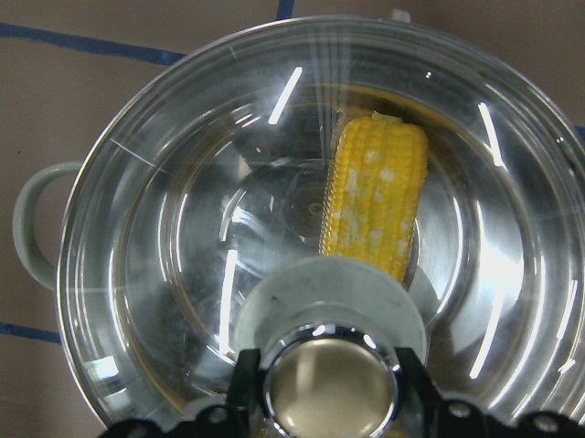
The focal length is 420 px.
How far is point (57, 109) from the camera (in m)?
0.31
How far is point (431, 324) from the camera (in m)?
0.29
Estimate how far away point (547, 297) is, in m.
0.21
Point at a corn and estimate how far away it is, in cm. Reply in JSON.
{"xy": [377, 178], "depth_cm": 22.0}
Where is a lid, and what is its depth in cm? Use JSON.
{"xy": [197, 196], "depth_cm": 26.8}
